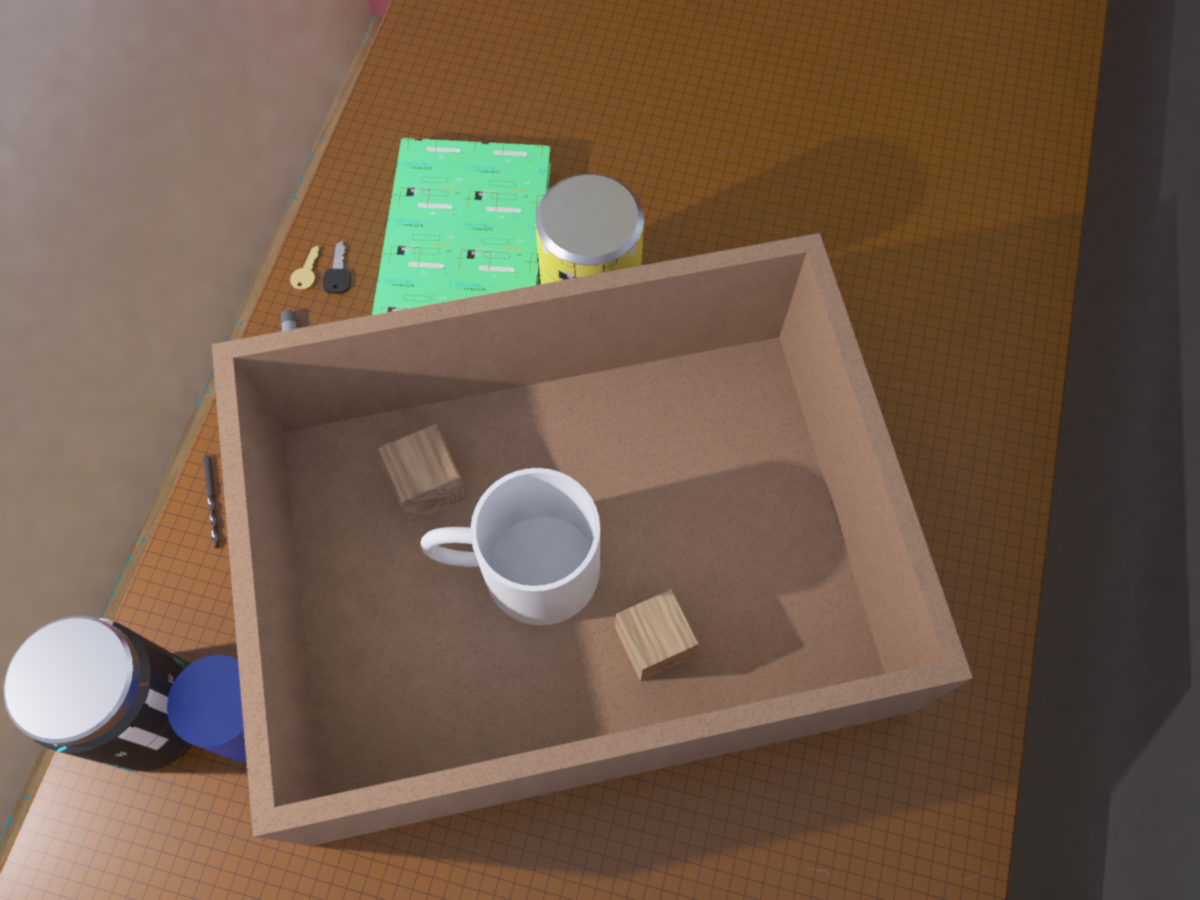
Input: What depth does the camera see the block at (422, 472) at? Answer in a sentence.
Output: The camera is 72.5 cm from the block at (422, 472).
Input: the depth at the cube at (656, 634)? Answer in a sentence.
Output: The camera is 68.7 cm from the cube at (656, 634).
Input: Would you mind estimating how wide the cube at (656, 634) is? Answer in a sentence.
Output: I'd say 4.4 cm.
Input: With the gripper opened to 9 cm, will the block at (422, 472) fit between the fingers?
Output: Yes.
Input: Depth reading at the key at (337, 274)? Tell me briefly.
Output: Close to 83.5 cm.
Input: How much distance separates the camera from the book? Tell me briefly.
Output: Looks like 83.3 cm.
